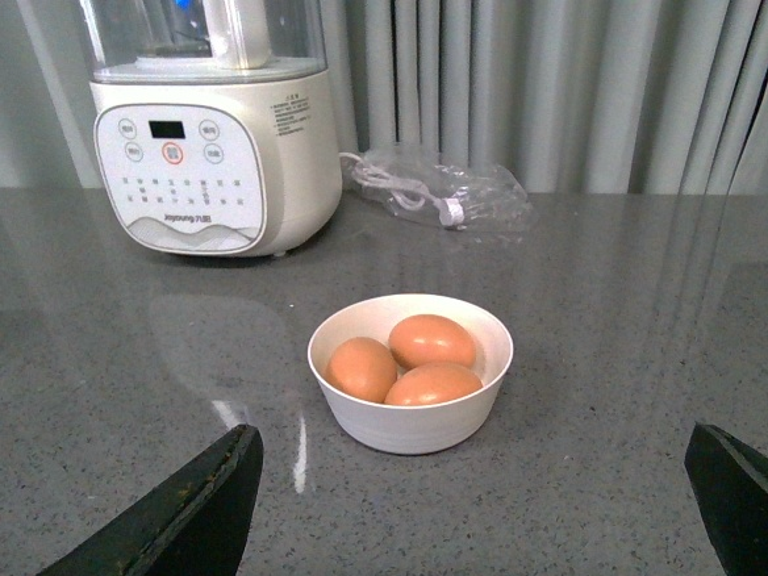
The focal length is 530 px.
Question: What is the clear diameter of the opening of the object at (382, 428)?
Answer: 110 mm

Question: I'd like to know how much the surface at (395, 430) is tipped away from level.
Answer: 75°

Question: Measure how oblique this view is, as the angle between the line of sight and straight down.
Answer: 64°

